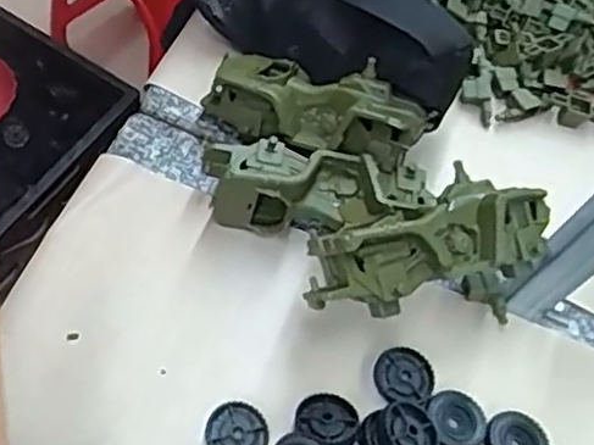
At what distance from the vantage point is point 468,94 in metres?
0.738

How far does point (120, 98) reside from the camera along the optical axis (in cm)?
118.3

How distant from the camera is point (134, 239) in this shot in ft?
2.021

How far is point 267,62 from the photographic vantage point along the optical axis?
672mm

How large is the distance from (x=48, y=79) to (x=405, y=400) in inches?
35.04

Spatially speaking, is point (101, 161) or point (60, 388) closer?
point (60, 388)

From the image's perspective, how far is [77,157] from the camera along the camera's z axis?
3.656 feet

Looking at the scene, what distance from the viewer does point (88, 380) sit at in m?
0.549

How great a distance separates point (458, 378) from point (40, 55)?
92.1 cm

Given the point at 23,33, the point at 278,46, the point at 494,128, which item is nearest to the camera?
the point at 278,46

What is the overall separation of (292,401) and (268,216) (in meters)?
0.150

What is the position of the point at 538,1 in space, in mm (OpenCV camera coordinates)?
(243, -225, 791)

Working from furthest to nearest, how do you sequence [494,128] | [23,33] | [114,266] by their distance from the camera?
[23,33] > [494,128] > [114,266]

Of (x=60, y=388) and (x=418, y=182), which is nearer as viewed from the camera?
(x=60, y=388)

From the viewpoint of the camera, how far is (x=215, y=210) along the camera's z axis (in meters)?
0.619

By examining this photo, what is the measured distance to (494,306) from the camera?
637mm

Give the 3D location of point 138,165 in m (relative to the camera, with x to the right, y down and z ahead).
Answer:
(-0.140, -0.050, 0.646)

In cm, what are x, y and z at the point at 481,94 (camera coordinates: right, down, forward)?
(17.4, -12.4, 74.4)

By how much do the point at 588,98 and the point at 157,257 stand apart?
45.3 centimetres

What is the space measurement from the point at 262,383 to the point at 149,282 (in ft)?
0.399

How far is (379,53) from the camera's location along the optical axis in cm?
60.8

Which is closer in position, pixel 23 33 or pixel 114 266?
pixel 114 266

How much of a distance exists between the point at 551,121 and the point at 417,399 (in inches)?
12.93
